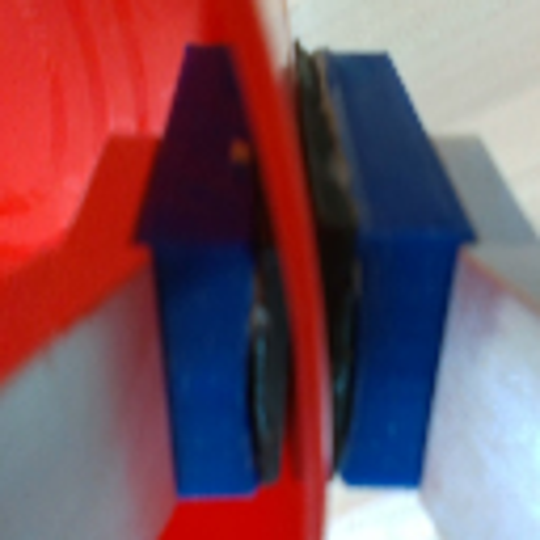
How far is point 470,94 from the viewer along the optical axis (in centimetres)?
22.3

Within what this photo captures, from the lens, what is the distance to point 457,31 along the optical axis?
0.208 meters

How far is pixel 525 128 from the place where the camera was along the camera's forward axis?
0.764 feet

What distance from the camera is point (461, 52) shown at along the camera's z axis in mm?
213

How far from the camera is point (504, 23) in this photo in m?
0.208

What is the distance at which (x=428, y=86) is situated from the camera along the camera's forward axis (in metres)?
0.219

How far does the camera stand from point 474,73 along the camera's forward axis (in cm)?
21.8

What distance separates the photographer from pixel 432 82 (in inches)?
8.58

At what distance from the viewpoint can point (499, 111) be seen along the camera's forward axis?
22.8cm

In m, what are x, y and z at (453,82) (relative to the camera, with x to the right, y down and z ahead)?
(0.076, -0.058, 0.219)
